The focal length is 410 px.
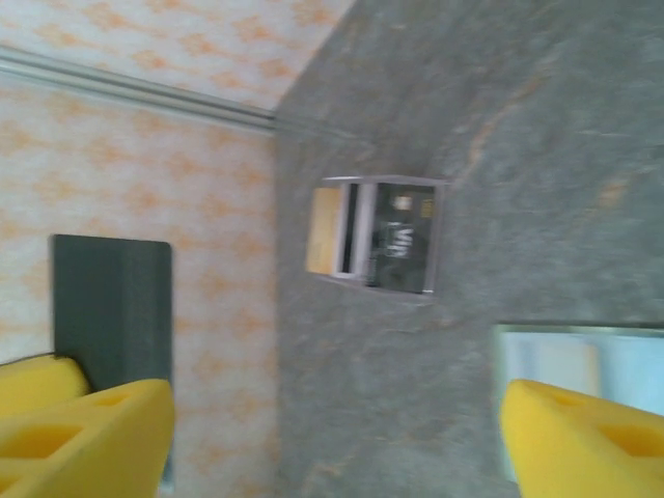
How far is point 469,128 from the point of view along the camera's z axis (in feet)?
1.09

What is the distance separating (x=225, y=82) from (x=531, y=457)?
2.459ft

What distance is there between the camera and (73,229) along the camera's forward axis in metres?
0.63

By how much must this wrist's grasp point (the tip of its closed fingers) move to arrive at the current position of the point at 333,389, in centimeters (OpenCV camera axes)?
(-0.4, 14.2, 40.6)

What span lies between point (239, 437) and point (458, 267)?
54.4cm

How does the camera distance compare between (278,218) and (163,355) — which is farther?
(278,218)

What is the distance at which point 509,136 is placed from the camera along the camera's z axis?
0.972ft

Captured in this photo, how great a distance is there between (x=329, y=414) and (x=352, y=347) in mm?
104

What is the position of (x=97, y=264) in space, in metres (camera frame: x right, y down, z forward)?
(-0.083, 0.006, 0.140)

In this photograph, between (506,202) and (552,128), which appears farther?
(506,202)

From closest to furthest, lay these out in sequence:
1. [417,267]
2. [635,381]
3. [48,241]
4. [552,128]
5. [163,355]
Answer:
1. [163,355]
2. [635,381]
3. [552,128]
4. [417,267]
5. [48,241]

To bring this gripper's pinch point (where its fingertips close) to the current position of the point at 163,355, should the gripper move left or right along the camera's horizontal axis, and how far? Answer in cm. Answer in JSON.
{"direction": "left", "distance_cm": 5.8}

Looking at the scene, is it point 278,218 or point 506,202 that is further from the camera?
point 278,218

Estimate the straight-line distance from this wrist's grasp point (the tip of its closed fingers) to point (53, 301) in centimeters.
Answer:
11.8

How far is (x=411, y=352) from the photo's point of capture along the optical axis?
0.38 metres

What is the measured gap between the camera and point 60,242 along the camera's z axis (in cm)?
14.3

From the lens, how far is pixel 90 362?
0.14 meters

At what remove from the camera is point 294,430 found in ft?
1.94

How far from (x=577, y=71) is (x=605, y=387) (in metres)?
0.19

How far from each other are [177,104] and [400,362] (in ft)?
1.99

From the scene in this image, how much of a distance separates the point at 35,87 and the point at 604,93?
30.54 inches

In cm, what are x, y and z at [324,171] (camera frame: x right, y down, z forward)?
(-1.6, -10.2, 56.0)

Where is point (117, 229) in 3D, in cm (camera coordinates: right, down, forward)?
(-36.0, -2.6, 66.5)

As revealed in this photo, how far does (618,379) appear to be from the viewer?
0.711 ft

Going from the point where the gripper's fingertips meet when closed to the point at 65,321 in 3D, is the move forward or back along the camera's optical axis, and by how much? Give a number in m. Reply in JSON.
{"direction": "forward", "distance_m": 0.053}

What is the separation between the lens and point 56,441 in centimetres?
7.1

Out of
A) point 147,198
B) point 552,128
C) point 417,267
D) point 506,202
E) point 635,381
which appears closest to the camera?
point 635,381
